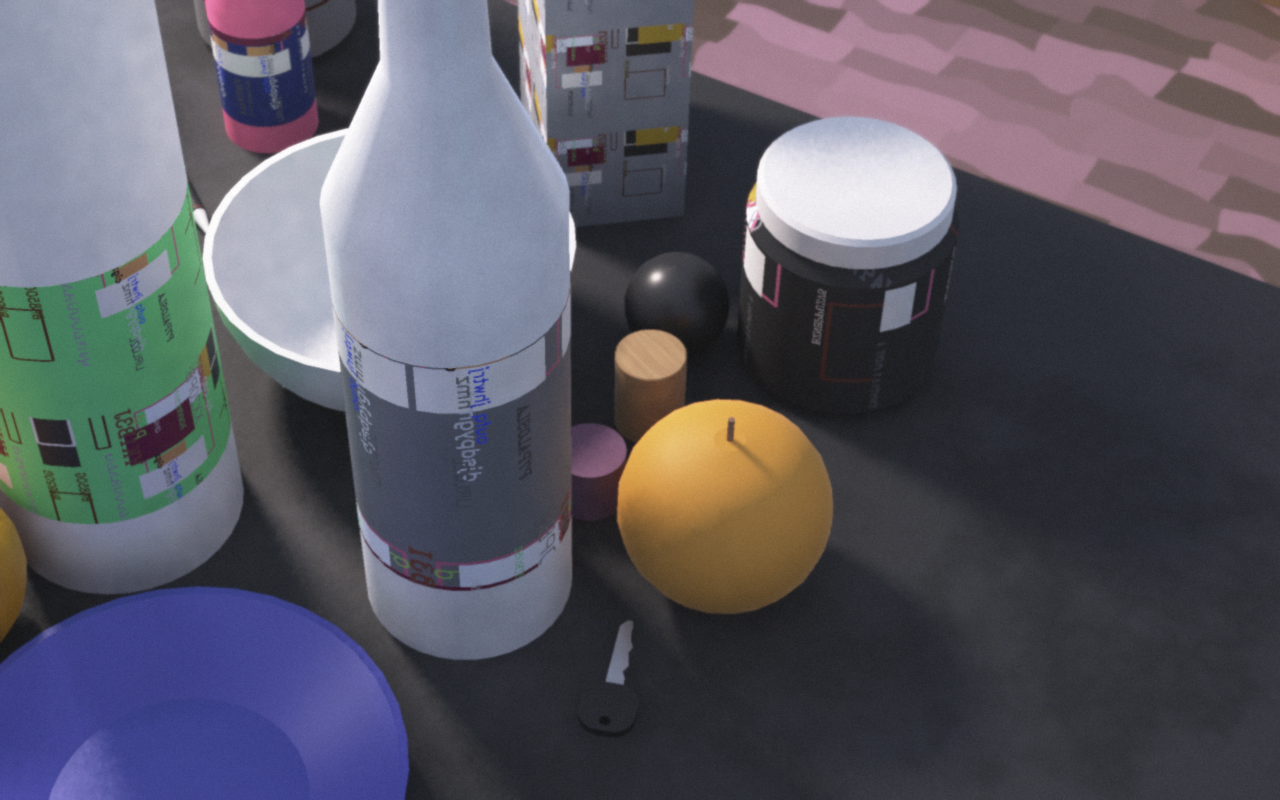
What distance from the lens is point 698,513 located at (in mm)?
708

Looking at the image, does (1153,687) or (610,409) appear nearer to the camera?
(1153,687)

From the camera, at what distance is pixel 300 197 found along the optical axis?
852 millimetres

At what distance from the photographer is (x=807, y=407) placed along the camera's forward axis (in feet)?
2.69

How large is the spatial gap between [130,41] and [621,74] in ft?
0.90

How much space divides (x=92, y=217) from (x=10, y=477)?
133mm

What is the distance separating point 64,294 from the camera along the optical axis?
0.65m

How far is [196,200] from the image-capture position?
0.90 meters

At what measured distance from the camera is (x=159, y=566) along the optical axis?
75.3cm

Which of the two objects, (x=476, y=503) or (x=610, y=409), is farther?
(x=610, y=409)

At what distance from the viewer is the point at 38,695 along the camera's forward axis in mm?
707

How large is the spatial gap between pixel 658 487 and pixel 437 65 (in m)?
0.20

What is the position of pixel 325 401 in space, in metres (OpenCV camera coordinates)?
(-0.119, 0.001, 0.779)

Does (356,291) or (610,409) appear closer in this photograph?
(356,291)

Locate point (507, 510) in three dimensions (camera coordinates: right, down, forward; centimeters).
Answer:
(-4.4, 3.7, 68.6)

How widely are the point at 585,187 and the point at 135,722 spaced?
0.30 metres

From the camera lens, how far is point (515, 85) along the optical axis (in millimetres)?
967
